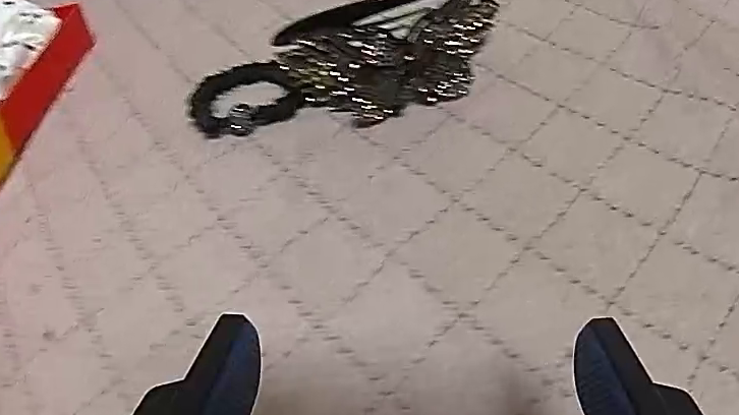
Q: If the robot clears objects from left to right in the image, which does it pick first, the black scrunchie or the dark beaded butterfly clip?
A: the black scrunchie
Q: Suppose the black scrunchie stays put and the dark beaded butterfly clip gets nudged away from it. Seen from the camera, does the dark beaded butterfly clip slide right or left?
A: right
